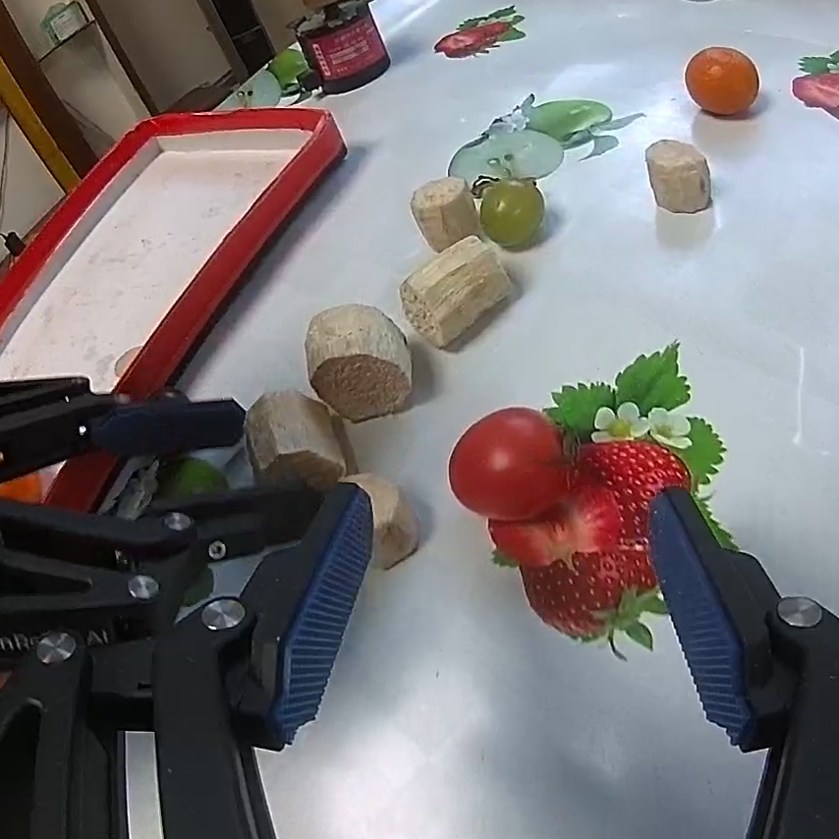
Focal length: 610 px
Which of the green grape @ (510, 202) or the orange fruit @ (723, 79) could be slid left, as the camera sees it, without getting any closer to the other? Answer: the green grape
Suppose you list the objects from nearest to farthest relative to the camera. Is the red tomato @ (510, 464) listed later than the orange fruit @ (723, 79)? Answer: no
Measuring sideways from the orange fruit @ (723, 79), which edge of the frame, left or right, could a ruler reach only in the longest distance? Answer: left
